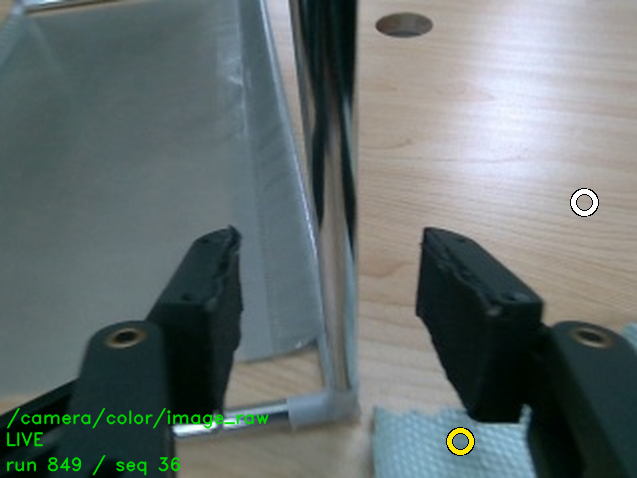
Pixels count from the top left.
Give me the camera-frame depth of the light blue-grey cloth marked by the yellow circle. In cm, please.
~16.3 centimetres.
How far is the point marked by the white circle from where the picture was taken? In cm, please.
~24.0 centimetres.
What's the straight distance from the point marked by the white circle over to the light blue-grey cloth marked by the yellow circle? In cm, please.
~15.2 centimetres.
